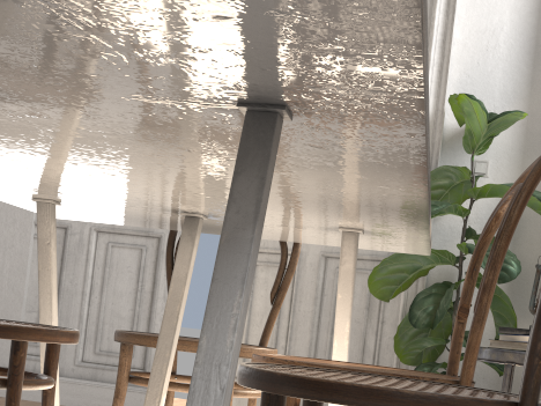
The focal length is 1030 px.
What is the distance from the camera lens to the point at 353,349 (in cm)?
492

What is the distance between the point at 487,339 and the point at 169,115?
3696mm

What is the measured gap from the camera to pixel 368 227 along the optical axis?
7.47ft

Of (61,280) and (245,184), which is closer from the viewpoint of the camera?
(245,184)

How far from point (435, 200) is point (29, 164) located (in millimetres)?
3053

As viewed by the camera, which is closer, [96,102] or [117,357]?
[96,102]

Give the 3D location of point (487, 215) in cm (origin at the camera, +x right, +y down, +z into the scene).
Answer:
(99, 6, 479)

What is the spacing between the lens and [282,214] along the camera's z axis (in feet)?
7.27

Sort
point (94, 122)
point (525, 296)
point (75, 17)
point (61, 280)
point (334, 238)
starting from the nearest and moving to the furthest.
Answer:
1. point (75, 17)
2. point (94, 122)
3. point (334, 238)
4. point (525, 296)
5. point (61, 280)

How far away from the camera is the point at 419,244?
100 inches

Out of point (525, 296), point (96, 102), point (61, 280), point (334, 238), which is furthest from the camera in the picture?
point (61, 280)

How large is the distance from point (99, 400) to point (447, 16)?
246cm

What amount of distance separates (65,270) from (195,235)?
2.84 m

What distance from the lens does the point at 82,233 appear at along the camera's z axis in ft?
16.7

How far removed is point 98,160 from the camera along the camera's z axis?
1.71 m

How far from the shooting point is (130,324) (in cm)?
503

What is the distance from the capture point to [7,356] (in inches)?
199

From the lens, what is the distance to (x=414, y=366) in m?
4.61

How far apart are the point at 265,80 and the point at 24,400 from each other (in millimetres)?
4239

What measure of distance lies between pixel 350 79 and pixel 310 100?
0.11m

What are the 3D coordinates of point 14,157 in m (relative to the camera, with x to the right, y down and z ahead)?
(-0.45, -0.08, 1.80)

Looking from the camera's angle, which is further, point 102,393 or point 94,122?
point 102,393

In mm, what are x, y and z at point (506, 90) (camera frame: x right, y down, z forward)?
(1083, -509, 4855)
